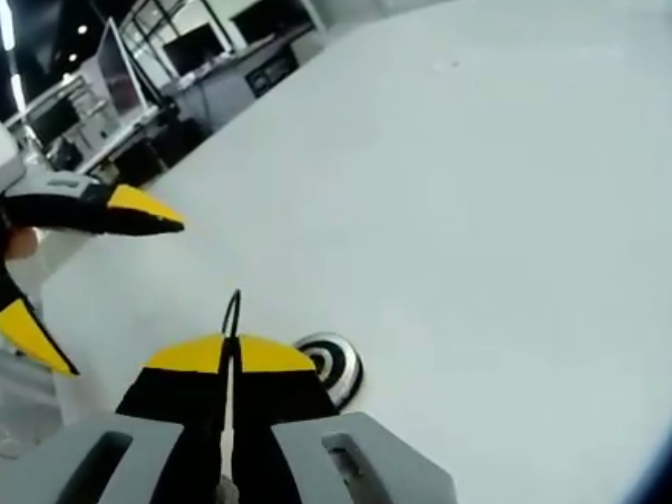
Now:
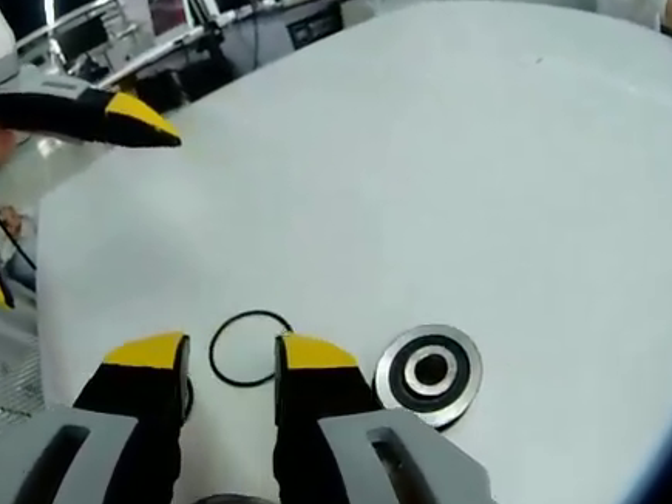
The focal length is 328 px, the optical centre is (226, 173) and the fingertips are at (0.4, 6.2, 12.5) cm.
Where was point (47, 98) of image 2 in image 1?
[54, 197]
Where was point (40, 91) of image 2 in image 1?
[47, 192]
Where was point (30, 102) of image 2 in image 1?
[40, 203]
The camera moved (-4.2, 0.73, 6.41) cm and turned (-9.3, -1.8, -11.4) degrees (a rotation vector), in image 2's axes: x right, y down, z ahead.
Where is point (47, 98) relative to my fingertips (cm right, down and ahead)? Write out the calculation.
In image 1: (54, 197)
Lens distortion: too large to triangulate
Estimated depth: about 17.5 cm
Right of the camera: about -11.0 cm
Down from the camera: about -4.6 cm
Offset = (right, down, depth) - fingertips = (-11.0, -4.6, 17.5) - (0.4, 6.2, 12.5) = (-11.4, -10.8, 5.0) cm
Would the fingertips close on that exact spot? no
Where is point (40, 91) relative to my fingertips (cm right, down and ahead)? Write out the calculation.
In image 1: (47, 192)
Lens distortion: too large to triangulate
Estimated depth: about 17.6 cm
Right of the camera: about -11.6 cm
Down from the camera: about -5.1 cm
Offset = (right, down, depth) - fingertips = (-11.6, -5.1, 17.6) - (0.4, 6.2, 12.5) = (-12.0, -11.3, 5.1) cm
Would the fingertips close on that exact spot? no
